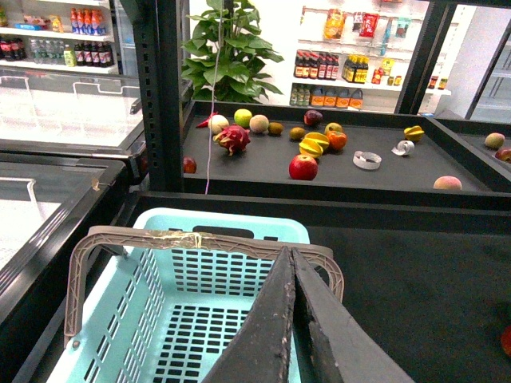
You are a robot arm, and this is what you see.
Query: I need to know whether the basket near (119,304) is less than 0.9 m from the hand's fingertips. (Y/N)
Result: Y
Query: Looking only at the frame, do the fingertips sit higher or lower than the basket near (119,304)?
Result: higher
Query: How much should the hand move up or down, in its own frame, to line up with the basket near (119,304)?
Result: down by 0.270 m
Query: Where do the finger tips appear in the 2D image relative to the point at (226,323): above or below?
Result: above
